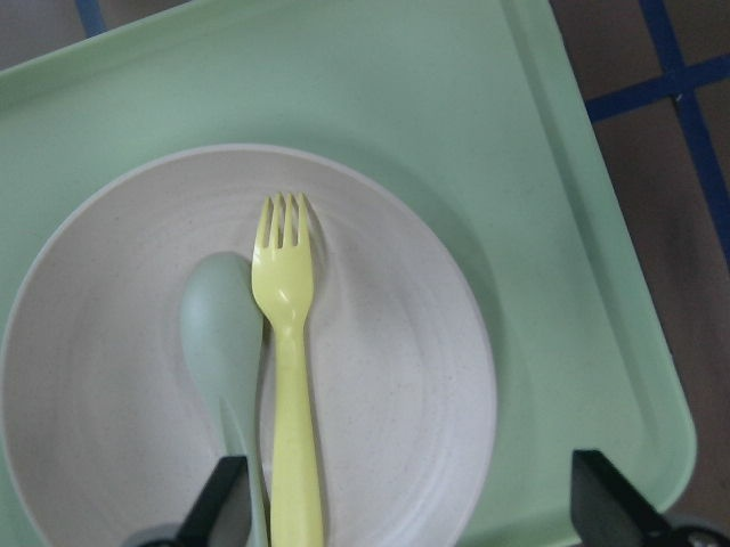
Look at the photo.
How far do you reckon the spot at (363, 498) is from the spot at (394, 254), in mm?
108 mm.

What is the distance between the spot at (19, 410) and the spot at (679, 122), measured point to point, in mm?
308 mm.

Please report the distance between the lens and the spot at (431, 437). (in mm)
230 mm.

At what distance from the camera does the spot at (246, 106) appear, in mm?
237 mm.

